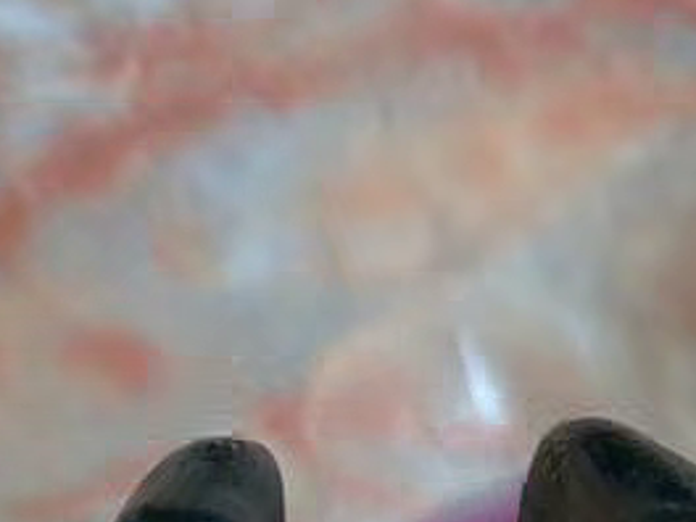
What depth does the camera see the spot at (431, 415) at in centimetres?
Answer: Close to 25.9 cm.
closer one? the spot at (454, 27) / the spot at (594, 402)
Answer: The spot at (594, 402) is in front.
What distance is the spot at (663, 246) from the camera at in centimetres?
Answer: Maybe 31.5 cm.
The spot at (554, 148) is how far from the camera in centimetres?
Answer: About 34.4 cm.
